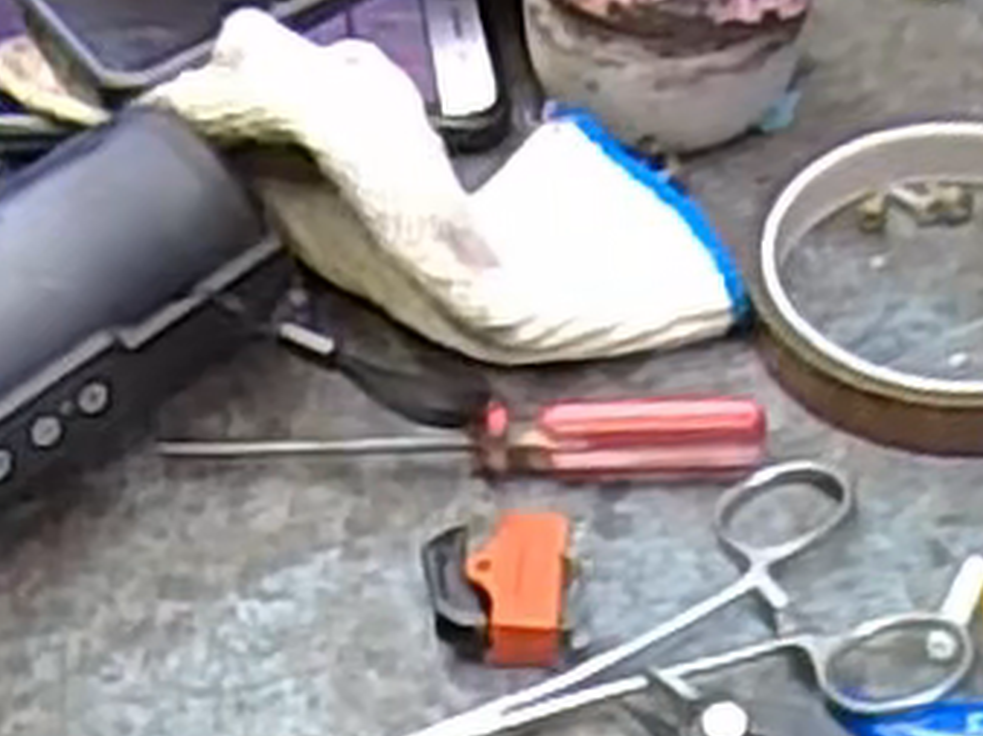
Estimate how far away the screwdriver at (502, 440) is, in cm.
40.2
